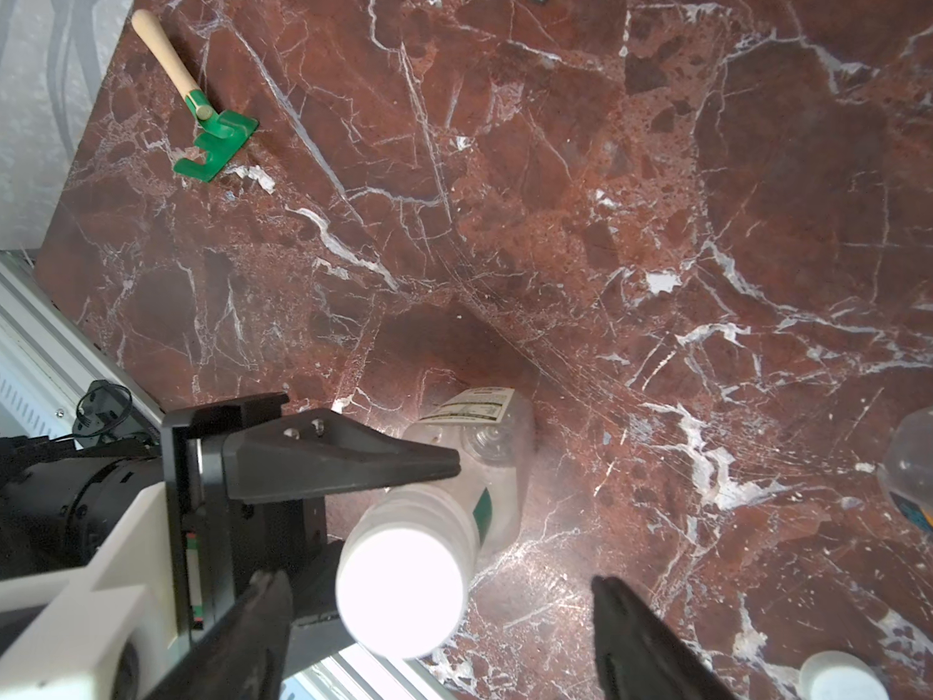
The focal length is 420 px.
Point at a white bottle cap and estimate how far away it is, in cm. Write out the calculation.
Location: (406, 570)
Edges: (341, 557), (469, 585)
Size in the image = sqrt((469 - 341)^2 + (585 - 557)^2) = 131 px
True size ≈ 3.8 cm
Depth = focal length * true size / size in the image = 420 * 3.8 / 131 = 12.2 cm
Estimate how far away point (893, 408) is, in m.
0.253
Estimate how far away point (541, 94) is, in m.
0.305
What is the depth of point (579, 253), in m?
0.302
